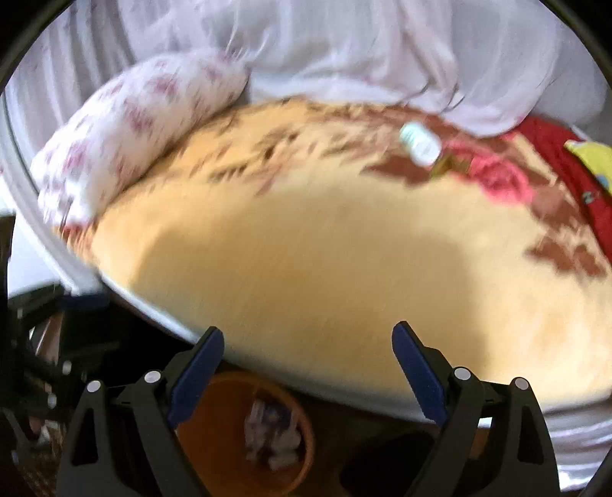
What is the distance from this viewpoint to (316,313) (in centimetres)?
15.0

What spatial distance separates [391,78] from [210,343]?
0.639 metres

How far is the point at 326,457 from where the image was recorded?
455mm

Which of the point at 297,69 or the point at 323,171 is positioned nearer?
the point at 323,171

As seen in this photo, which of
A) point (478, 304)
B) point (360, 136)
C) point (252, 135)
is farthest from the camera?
point (252, 135)

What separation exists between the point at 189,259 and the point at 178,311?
5.2 centimetres

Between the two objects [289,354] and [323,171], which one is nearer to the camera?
[289,354]

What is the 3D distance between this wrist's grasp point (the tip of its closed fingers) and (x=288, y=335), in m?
0.030

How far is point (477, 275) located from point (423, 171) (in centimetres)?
20.6

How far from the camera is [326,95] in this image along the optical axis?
512 mm

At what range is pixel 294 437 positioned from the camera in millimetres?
434

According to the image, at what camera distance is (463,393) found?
2.15 inches

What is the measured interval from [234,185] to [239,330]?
0.689ft

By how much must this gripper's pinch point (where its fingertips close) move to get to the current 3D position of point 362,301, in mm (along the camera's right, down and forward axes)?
(34, -13, 18)

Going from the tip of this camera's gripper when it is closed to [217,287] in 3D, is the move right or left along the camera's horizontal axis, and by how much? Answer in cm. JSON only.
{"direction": "left", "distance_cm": 7.3}

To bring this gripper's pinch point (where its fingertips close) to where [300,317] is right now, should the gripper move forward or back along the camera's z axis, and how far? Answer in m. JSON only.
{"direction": "forward", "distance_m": 0.023}

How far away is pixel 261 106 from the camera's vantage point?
0.580m

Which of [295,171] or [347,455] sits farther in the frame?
[347,455]

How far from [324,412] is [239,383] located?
27.9cm

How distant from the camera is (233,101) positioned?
2.037 ft

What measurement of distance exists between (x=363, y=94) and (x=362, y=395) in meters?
0.639

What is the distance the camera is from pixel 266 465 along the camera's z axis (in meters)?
0.408

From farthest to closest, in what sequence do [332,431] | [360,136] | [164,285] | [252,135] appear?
[332,431] > [252,135] > [360,136] > [164,285]

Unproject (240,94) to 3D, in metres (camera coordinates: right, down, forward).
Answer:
(-0.233, -0.584, 0.622)

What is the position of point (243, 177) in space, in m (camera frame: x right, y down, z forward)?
(-0.095, -0.130, 0.322)

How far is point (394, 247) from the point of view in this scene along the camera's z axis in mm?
177

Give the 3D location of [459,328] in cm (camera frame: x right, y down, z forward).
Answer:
(9.6, 4.0, 12.3)
